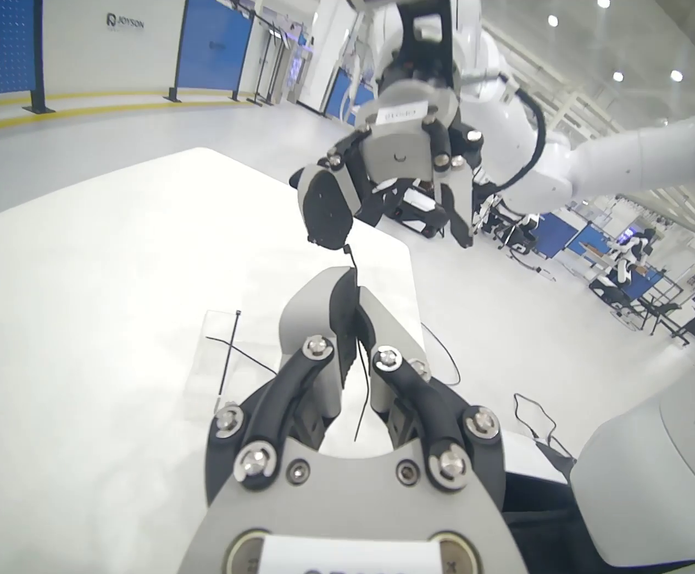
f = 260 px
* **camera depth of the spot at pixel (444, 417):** 0.2 feet.
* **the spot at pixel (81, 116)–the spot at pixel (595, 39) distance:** 21.8 feet.
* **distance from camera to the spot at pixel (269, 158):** 8.2 feet.
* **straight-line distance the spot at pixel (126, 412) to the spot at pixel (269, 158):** 8.9 feet.
